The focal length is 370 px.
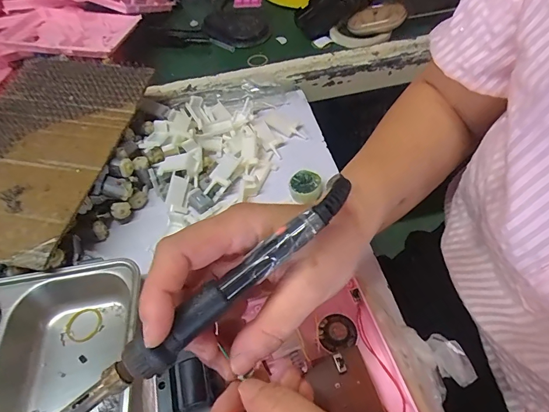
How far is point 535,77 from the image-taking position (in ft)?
0.653

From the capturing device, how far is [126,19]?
0.574 m

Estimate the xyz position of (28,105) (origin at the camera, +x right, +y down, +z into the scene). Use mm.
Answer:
(-277, -113, 419)

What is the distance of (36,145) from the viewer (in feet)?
1.273

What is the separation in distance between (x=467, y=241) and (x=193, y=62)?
498 millimetres

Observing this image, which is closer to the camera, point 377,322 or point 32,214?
point 377,322

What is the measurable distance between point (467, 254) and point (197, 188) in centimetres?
26.4

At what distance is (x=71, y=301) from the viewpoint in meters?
0.332

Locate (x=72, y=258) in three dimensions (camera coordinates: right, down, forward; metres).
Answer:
(-0.184, 0.047, 0.338)

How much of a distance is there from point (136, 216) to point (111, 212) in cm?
2.6

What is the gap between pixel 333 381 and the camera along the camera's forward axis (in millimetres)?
252

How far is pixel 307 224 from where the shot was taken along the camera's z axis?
0.186 metres

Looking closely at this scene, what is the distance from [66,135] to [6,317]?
0.627ft

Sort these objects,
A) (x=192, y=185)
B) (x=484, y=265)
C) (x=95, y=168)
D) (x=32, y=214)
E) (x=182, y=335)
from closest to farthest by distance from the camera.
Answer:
(x=182, y=335) → (x=484, y=265) → (x=32, y=214) → (x=95, y=168) → (x=192, y=185)

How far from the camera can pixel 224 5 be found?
68.6 cm

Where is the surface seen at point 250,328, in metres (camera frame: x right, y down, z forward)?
(-0.013, 0.064, 0.192)

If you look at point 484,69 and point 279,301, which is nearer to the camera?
point 279,301

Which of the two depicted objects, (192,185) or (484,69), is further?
(192,185)

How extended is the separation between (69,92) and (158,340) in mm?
379

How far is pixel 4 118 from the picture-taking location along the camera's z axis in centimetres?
40.6

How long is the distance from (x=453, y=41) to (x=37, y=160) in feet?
1.294

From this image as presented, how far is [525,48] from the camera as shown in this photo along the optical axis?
20.6cm

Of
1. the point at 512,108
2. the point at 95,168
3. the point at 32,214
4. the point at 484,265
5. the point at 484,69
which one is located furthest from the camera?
the point at 95,168
